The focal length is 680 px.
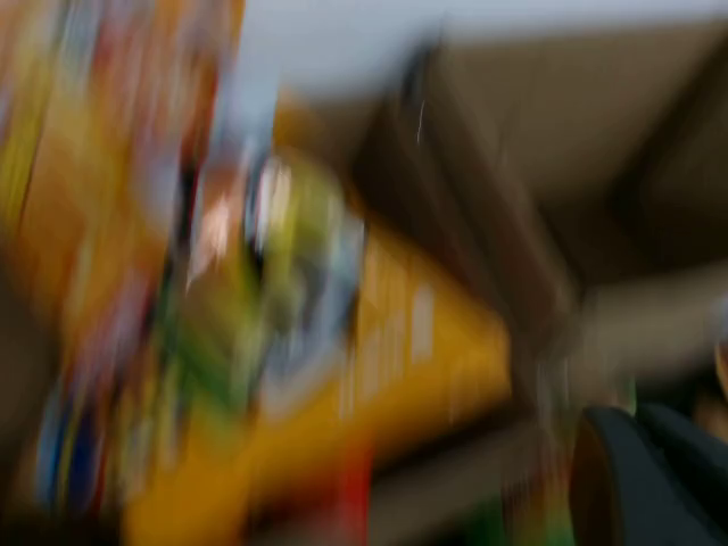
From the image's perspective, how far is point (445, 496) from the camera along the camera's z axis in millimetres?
318

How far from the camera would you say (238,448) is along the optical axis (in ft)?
0.852

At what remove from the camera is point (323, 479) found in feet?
0.936

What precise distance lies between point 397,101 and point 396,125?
0.015m

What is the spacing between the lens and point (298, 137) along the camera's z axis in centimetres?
41.8

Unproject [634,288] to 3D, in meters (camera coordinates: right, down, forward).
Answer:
(0.235, 0.005, 0.593)

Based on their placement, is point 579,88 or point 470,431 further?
point 579,88

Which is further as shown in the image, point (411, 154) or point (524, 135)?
point (524, 135)

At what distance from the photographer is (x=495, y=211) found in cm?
36.2

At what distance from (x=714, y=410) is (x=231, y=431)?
439mm

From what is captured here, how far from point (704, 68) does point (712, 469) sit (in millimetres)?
534

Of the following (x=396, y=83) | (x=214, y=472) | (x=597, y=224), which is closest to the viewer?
(x=214, y=472)

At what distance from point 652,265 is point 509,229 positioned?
317 mm

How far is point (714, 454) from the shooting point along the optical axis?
0.304ft

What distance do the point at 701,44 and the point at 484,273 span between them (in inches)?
11.46

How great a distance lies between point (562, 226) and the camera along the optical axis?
2.001ft

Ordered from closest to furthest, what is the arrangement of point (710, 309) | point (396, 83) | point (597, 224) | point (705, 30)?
point (710, 309) → point (396, 83) → point (705, 30) → point (597, 224)

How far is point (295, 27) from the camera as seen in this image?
365 millimetres

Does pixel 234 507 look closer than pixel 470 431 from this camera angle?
Yes

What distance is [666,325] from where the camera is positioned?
353mm

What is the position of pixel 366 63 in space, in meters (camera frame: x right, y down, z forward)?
(0.004, -0.130, 0.408)

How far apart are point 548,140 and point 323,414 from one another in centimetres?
34.4

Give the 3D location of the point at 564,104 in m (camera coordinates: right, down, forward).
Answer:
(0.146, -0.127, 0.493)
